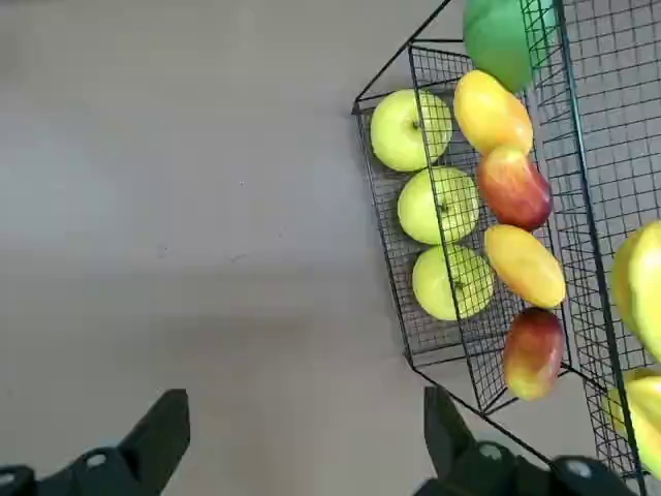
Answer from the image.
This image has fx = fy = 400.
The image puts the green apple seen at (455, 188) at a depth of 53.5 centimetres.
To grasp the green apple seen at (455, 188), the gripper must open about 10.8 centimetres.
